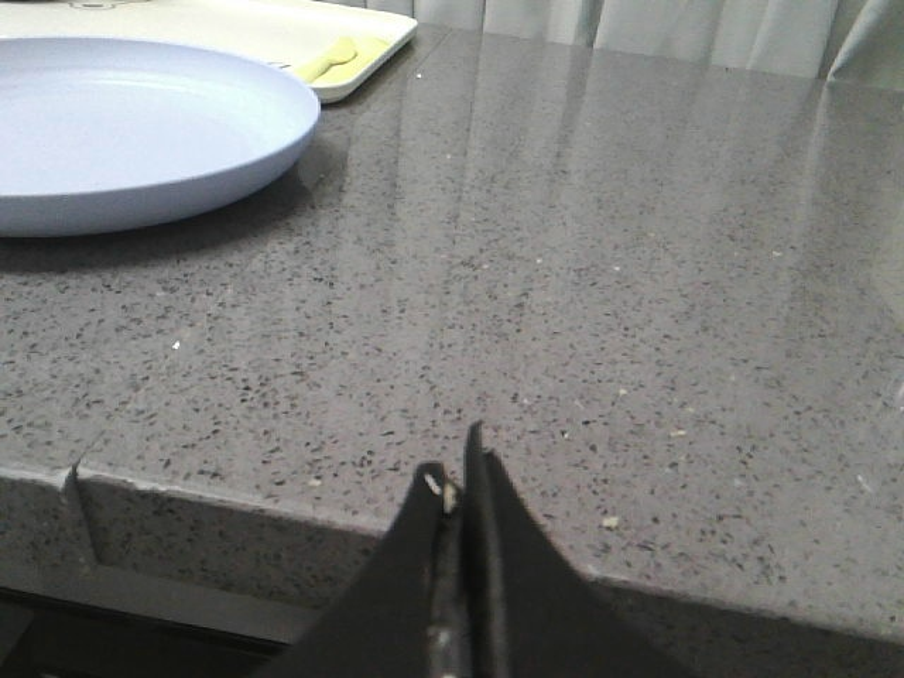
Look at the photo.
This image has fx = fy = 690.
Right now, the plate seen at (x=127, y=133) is thirty-four centimetres from the gripper tips.
